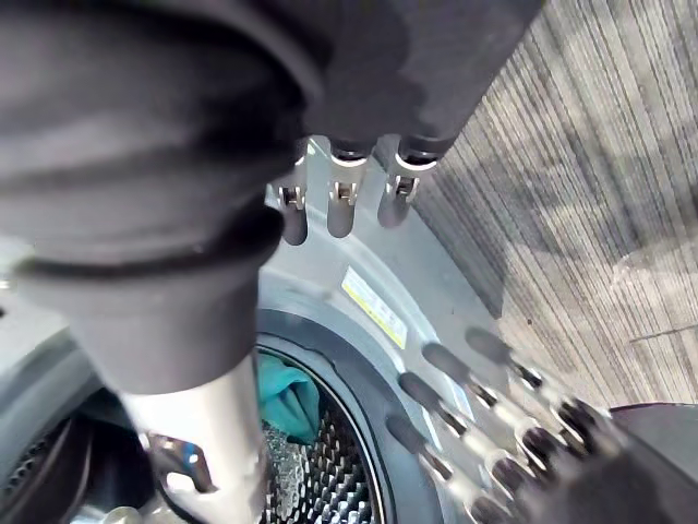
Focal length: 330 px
Input: In terms of distance to the camera, which is greater: the point at (x=406, y=187) or the point at (x=610, y=285)?
Output: The point at (x=610, y=285).
Input: Does the point at (x=512, y=330) fall at a range of less than 30 centimeters from the camera? (Y/N)
Output: N.
Input: From this vantage point, how far off is the point at (x=405, y=486)?
Output: 33.6 centimeters.
Input: The point at (x=406, y=187) from the point at (x=432, y=188), distance?
Output: 32.6 centimeters.
Input: Estimate the distance between the camera and the point at (x=432, y=188).
Output: 45.6 centimeters.
